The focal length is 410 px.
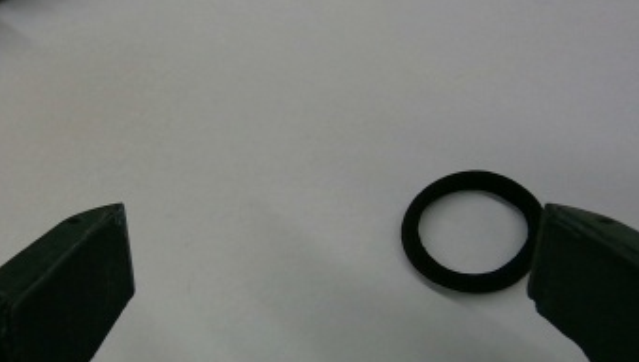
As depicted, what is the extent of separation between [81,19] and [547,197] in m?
0.311

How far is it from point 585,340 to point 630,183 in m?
0.096

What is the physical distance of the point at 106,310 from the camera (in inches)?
2.97

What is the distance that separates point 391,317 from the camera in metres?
0.130

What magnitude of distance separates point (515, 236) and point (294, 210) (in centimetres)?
7.8

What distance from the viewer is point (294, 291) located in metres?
0.139

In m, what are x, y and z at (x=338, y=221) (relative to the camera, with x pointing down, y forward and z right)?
(0.015, 0.154, 0.007)

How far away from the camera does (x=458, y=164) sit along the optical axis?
163 mm

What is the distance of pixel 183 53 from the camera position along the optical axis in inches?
9.38

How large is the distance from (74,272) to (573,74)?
203 mm

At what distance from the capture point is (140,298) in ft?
0.472

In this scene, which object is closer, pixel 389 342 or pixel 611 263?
pixel 611 263

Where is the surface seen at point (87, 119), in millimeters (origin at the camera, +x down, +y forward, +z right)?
(-33, 212, -125)

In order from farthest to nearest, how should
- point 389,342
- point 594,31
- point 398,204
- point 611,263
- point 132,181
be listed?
point 594,31
point 132,181
point 398,204
point 389,342
point 611,263

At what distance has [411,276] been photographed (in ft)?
0.451

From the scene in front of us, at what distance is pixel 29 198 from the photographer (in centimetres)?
18.2

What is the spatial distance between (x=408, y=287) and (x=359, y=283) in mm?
16

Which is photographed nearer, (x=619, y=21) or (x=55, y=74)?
(x=619, y=21)

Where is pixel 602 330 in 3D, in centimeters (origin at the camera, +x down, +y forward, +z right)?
(2.6, 7.4, 4.9)

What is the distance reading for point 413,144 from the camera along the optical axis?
173 mm

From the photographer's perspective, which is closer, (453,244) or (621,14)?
(453,244)

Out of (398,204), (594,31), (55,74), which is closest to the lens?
(398,204)
